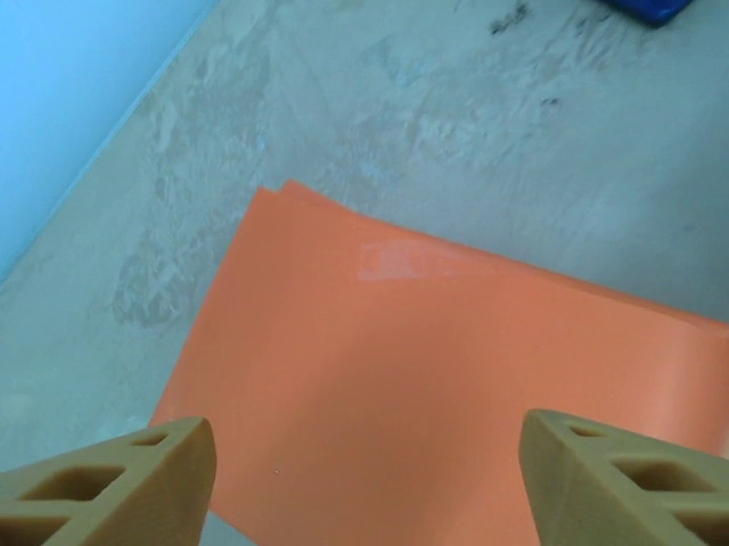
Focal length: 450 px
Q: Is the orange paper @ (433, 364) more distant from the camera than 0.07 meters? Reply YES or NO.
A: YES
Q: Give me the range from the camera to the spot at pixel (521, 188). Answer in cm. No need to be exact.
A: 26 centimeters
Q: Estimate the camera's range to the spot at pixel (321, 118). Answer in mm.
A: 329 millimeters
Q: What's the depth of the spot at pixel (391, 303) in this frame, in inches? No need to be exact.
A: 7 inches
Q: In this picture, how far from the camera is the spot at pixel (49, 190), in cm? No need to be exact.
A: 45 centimeters
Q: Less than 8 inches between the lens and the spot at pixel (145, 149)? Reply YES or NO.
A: NO
